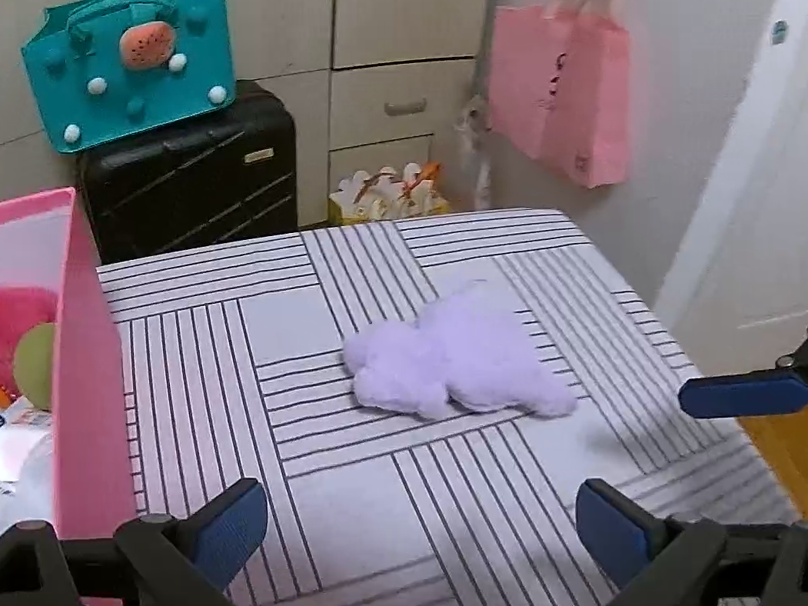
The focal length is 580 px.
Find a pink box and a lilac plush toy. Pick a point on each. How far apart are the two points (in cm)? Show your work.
Pink box: pixel (48, 258), depth ≈ 25.2 cm
Lilac plush toy: pixel (467, 348), depth ≈ 30.1 cm
Offset in the image plane ≈ 22.3 cm
Depth offset = 30.1 - 25.2 = 4.9 cm
Total distance = sqrt(offset in the image plane^2 + depth offset^2) = sqrt(22.3^2 + 4.9^2) = 22.8 cm
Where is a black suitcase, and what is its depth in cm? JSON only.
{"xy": [218, 174], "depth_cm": 81.8}
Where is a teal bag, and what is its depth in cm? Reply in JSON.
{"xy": [133, 60], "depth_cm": 63.0}
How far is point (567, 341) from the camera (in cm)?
36.1
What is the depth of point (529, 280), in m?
0.400
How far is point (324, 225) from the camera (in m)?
1.270
